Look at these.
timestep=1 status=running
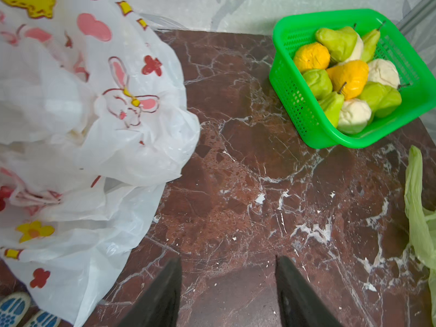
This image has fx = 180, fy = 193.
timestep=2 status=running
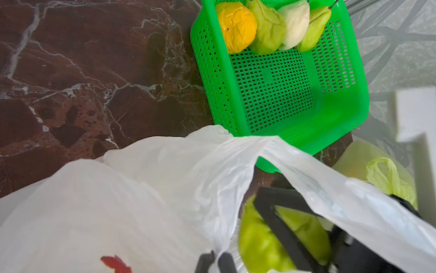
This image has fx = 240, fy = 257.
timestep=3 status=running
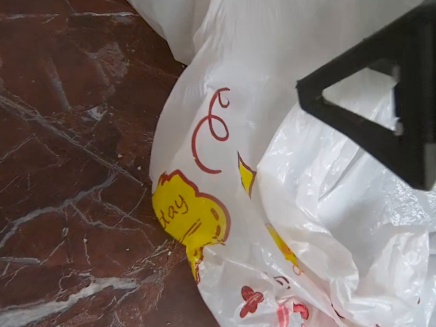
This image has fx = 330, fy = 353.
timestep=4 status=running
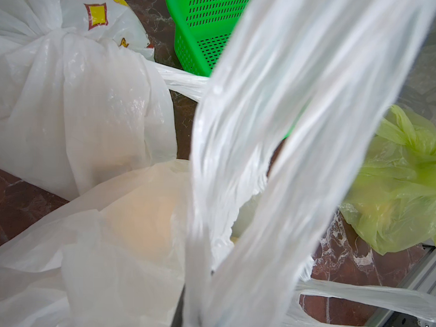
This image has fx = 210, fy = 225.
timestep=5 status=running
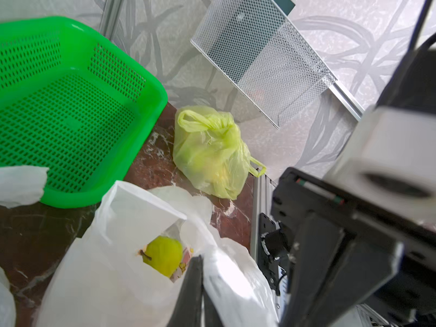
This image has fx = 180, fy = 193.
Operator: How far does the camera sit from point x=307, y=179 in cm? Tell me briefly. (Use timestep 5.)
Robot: Estimated at 13.8cm.
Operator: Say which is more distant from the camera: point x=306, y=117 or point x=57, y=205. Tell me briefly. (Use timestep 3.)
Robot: That's point x=57, y=205.
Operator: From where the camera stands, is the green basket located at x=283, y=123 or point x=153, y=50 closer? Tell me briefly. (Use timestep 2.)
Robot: The closer one is point x=153, y=50.
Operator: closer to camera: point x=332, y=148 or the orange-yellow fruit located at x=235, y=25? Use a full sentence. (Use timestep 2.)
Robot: It looks like the orange-yellow fruit located at x=235, y=25 is nearer.
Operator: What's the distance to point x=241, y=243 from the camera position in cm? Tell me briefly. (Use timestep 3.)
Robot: Maybe 18.5cm.
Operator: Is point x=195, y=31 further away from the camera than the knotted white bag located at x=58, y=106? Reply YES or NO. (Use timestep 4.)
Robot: YES.
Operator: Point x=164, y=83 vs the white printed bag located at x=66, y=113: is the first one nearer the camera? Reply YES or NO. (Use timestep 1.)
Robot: NO.
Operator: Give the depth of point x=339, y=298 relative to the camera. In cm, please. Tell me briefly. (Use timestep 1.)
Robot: It's 29.4cm away.
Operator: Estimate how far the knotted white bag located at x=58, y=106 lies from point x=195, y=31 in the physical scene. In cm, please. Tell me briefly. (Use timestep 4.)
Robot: The distance is about 29.3cm.
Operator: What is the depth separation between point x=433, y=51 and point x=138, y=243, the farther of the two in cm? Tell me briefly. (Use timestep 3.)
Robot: 13.2cm farther.
